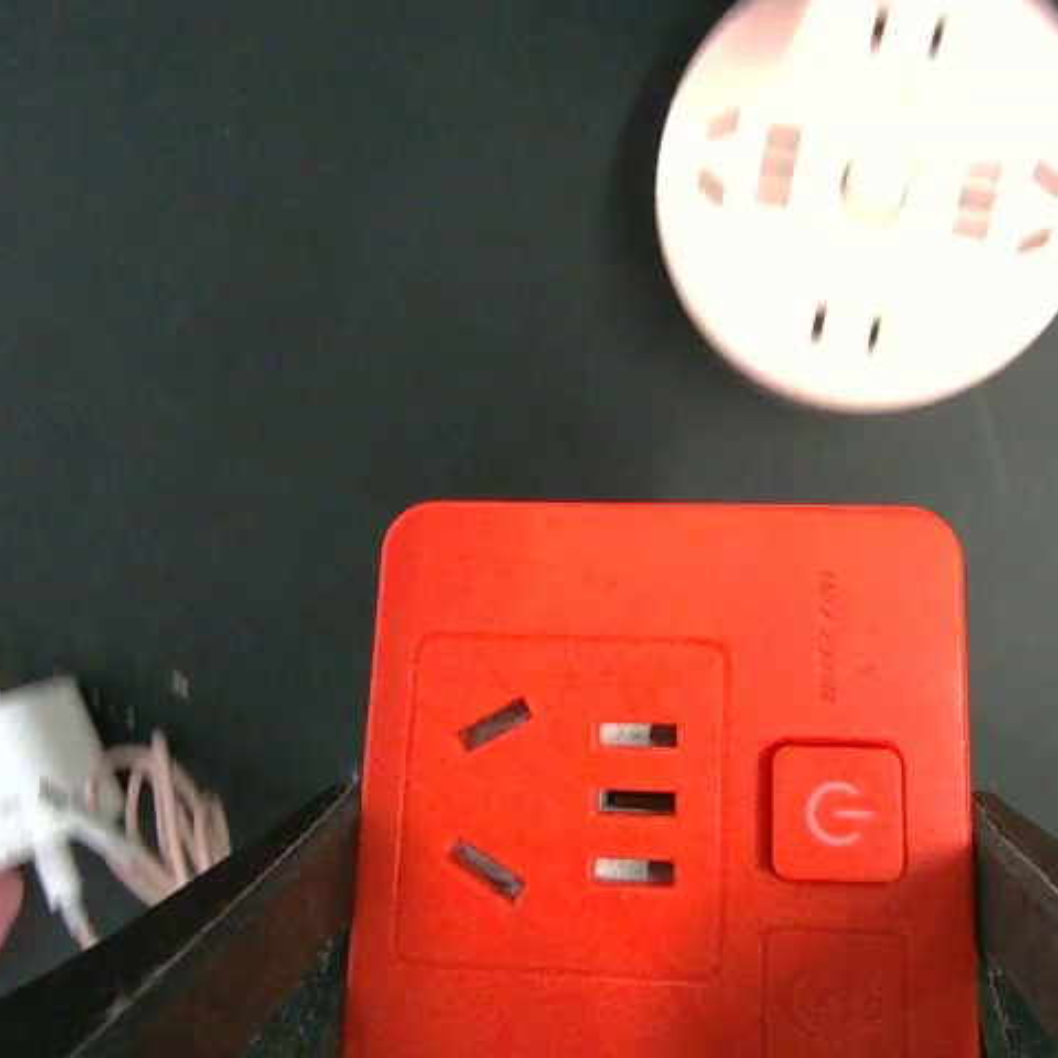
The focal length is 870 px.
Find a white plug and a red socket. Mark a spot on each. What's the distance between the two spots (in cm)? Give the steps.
White plug: pixel (3, 783), depth ≈ 23.8 cm
Red socket: pixel (675, 772), depth ≈ 8.2 cm
Offset across the image ≈ 19.0 cm
Depth offset = 23.8 − 8.2 = 15.6 cm
Total distance = √(offset across the image² + depth offset²) = √(19.0² + 15.6²) = 24.6 cm
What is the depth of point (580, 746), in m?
0.083
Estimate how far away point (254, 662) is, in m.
0.256
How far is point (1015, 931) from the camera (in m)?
0.080
